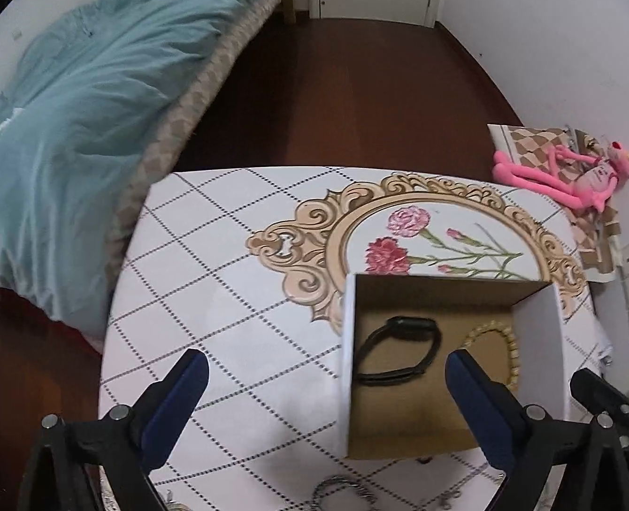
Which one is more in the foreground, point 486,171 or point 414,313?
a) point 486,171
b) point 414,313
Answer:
b)
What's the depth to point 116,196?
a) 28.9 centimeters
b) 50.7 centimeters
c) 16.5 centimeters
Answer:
a)
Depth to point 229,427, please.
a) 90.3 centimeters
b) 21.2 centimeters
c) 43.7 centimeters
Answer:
b)
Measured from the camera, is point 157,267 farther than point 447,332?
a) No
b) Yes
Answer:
b)
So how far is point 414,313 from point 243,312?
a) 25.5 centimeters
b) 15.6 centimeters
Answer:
b)
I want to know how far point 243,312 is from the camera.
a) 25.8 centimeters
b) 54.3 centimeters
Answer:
a)
